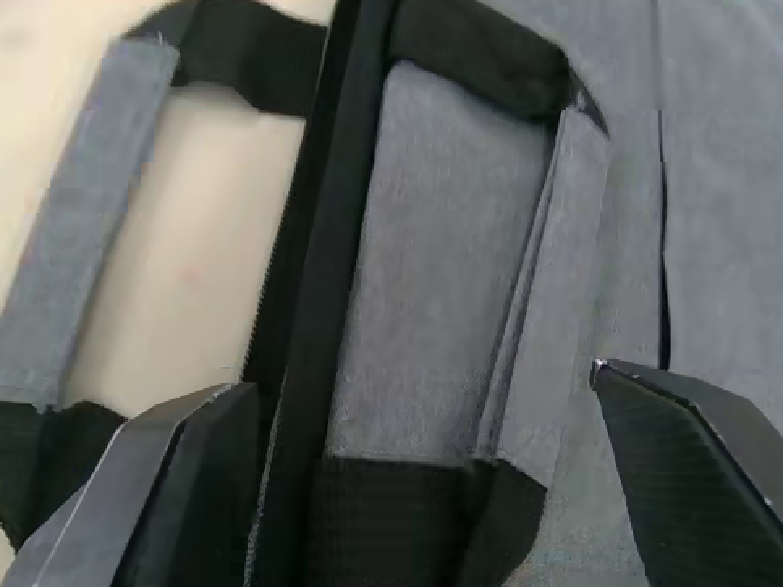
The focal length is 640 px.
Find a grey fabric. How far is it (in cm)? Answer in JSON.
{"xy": [25, 366], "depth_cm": 11.3}
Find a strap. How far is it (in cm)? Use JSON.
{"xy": [31, 451], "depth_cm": 10.8}
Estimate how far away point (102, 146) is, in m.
0.14
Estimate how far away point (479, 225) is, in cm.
15.0
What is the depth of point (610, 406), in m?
0.10
